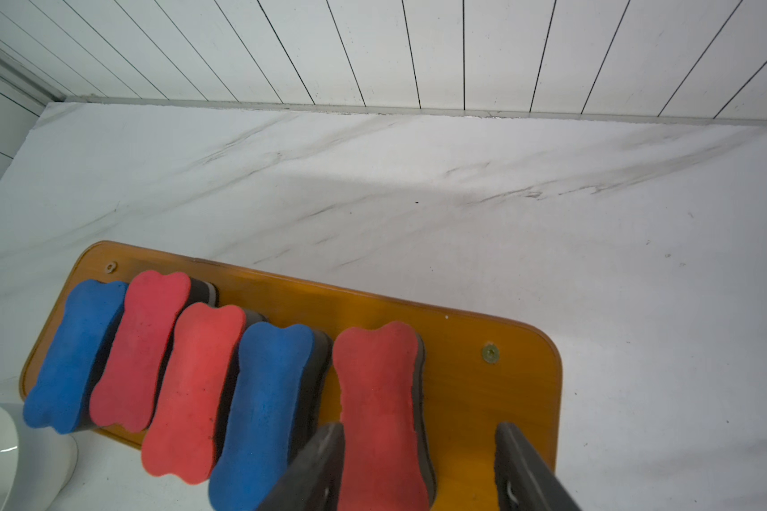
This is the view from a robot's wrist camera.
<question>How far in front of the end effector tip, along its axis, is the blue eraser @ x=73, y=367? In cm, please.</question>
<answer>roughly 5.0 cm</answer>
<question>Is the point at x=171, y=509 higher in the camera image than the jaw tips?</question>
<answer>no</answer>
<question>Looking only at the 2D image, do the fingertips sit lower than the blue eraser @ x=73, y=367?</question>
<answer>yes</answer>
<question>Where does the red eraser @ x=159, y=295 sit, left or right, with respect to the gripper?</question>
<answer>left</answer>
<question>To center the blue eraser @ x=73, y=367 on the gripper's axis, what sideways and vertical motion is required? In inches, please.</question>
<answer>left: 6.8 in / down: 0.8 in</answer>
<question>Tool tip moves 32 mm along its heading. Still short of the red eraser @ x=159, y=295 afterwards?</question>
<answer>yes</answer>
